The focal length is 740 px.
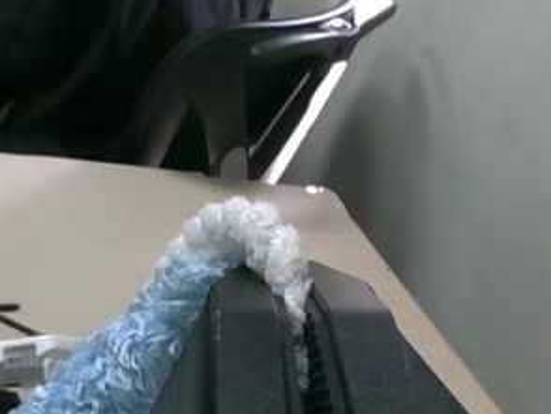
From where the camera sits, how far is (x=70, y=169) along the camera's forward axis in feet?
2.61

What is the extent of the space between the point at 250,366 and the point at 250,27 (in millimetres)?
791

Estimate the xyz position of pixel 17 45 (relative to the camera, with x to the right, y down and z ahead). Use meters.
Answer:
(-0.322, -0.202, 0.899)

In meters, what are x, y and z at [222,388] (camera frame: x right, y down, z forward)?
(-0.005, 0.017, 0.068)

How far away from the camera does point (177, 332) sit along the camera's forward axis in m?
0.09

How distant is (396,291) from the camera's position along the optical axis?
876 millimetres

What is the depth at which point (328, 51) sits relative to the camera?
0.91m

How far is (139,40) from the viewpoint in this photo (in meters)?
0.94

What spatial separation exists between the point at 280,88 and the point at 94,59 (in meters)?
0.24

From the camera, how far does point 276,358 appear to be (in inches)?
2.87

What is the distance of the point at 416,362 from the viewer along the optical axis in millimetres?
77

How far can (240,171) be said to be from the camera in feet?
3.07

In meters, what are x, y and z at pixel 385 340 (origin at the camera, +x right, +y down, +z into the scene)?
(0.011, 0.014, 0.079)

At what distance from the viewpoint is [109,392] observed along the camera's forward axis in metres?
0.09

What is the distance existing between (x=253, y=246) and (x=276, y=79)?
0.84 meters
